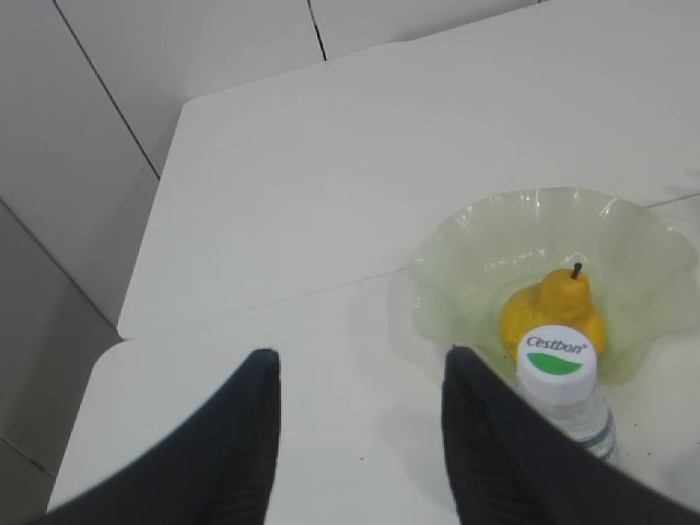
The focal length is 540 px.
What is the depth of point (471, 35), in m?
0.927
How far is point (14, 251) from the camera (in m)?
1.125
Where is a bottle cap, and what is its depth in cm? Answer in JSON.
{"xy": [558, 358], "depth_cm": 22.7}
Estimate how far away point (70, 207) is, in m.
1.150
